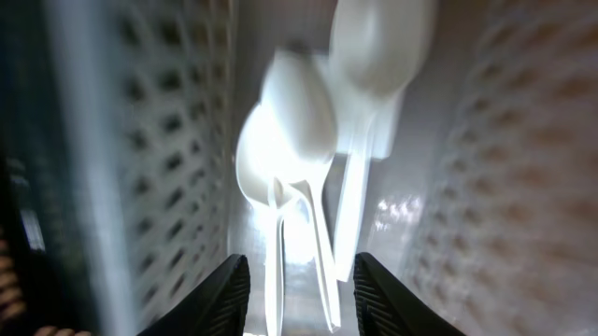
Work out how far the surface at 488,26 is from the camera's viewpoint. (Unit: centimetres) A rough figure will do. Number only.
13
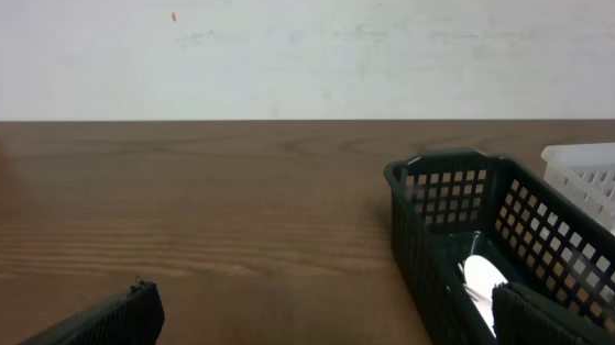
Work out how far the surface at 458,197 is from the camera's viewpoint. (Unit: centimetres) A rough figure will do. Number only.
34
